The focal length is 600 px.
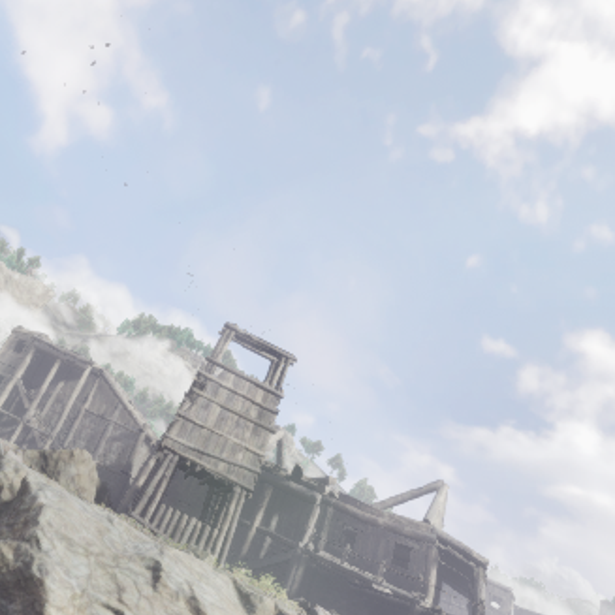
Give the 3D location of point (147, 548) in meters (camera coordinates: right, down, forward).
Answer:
(-4.01, 5.86, 14.75)

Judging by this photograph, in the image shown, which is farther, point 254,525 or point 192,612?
point 254,525

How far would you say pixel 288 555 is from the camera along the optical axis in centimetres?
2691

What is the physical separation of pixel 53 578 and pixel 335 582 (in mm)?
19022

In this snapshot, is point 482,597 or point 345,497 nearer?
point 482,597

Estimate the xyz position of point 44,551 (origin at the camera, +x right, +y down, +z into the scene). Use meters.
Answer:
(-5.39, 4.96, 11.88)

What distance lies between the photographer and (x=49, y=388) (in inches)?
1641

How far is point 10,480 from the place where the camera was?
1370cm

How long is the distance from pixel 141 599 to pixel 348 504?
703 inches

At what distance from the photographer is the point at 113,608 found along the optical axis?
1270cm

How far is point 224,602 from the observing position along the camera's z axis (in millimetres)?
15250

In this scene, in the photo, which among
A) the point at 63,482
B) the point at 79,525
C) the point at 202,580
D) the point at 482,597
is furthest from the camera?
the point at 482,597

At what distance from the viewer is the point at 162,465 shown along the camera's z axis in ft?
71.6

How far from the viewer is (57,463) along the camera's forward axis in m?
19.4

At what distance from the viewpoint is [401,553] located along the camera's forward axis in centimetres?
3468

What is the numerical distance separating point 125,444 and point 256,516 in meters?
16.0

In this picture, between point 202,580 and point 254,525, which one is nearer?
point 202,580

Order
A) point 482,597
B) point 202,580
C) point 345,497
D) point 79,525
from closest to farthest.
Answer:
point 79,525 < point 202,580 < point 482,597 < point 345,497

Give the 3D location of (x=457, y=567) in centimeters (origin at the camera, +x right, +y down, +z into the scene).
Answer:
(668, 1220, 3140)

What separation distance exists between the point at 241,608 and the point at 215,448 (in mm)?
7175

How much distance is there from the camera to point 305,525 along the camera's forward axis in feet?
90.1

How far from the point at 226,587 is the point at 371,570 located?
13.6 m

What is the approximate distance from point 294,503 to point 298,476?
2.28 meters
